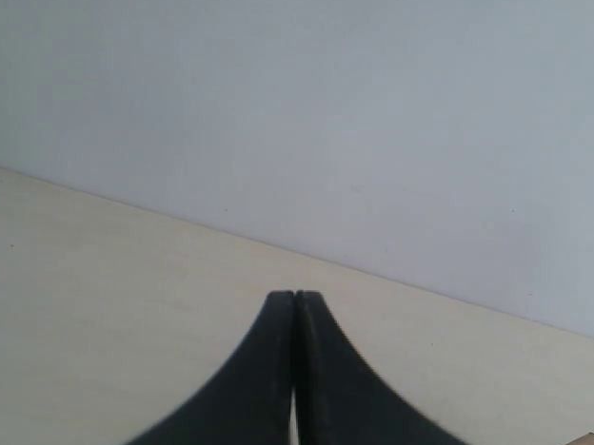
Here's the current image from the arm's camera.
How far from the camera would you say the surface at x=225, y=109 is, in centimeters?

63.6 centimeters

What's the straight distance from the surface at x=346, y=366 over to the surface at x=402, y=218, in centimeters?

65.5 centimeters

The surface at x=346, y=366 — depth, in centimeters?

8.2 centimeters

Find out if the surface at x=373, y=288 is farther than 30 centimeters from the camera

yes

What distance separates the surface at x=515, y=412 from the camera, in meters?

0.545 meters

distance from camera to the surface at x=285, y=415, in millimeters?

69 millimeters

